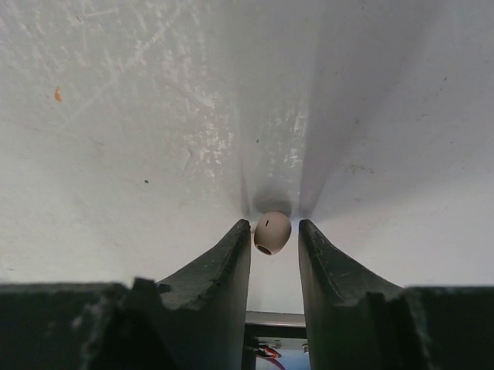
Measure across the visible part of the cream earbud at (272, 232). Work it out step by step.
True size ≈ 1.4 cm
Endpoints: (257, 225), (287, 240)
Size in the image = √((287 − 257)² + (240 − 225)²) = 34 px
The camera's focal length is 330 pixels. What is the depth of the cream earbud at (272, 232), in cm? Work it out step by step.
Depth = focal length × true size ÷ size in the image = 330 × 1.4 ÷ 34 = 13.6 cm
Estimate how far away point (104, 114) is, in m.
0.102
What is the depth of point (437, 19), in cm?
7.4
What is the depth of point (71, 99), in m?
0.097
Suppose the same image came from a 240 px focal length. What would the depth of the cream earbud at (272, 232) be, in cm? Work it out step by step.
Depth = focal length × true size ÷ size in the image = 240 × 1.4 ÷ 34 = 9.9 cm
